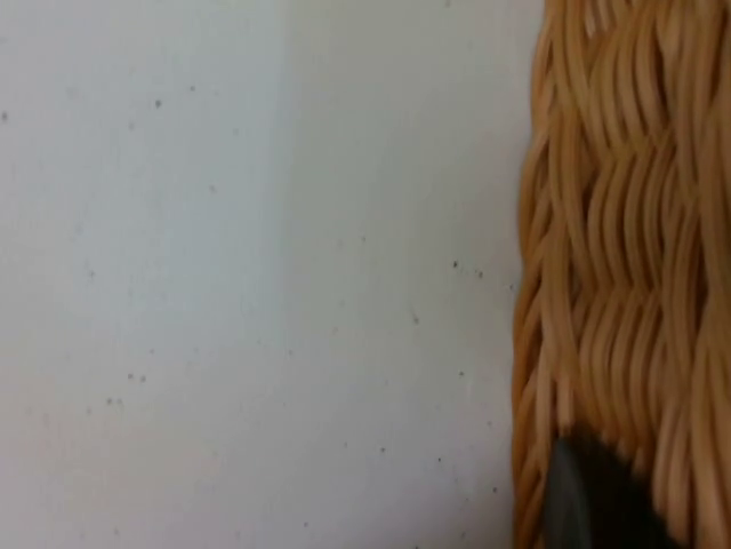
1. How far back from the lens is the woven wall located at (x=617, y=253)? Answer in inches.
4.1
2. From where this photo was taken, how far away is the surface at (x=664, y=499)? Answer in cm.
9.2
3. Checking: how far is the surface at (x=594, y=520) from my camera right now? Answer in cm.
8.7
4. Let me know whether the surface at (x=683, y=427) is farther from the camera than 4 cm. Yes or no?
yes
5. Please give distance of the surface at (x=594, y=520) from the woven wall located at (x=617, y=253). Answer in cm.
3.9
